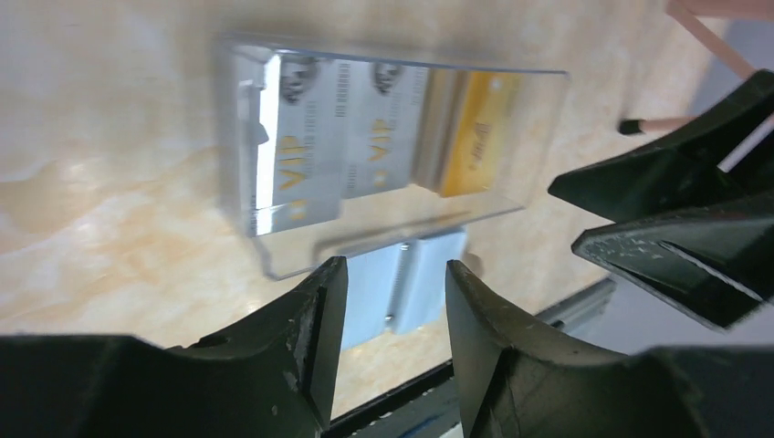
Question: What is the projected distance from the fingertips to the yellow credit card near (479,137) along the approach direction?
Answer: 0.128 metres

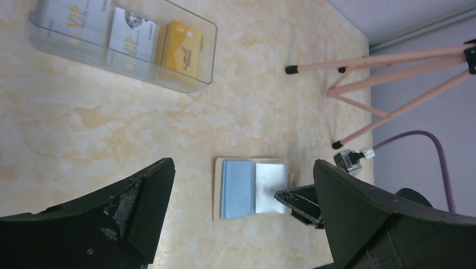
Question: What is the projected distance from the fingertips to the box near (133,40) along the approach direction?
Answer: 0.226 metres

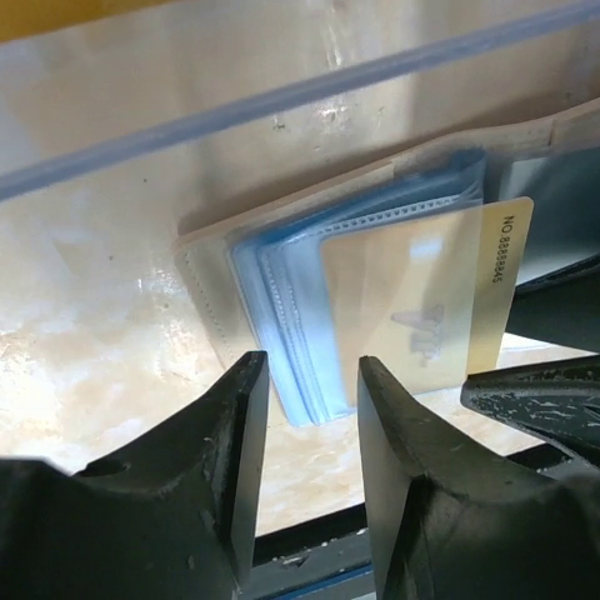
Question: What is the projected distance from the fingertips to the yellow credit card near (423,271) along the approach direction?
Answer: 0.019 metres

